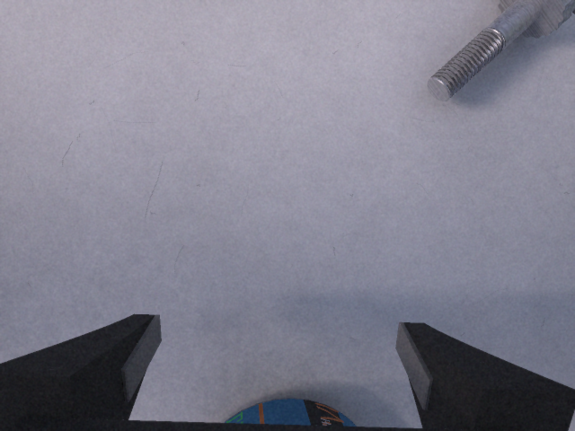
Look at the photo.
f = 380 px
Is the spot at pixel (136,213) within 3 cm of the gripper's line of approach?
no
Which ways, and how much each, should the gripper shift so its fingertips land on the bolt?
right 8.7 cm, up 9.7 cm, forward 5.4 cm
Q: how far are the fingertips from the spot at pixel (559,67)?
approx. 17.5 cm
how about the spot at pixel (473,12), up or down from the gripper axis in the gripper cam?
up
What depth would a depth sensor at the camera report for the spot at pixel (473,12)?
approx. 16.8 cm
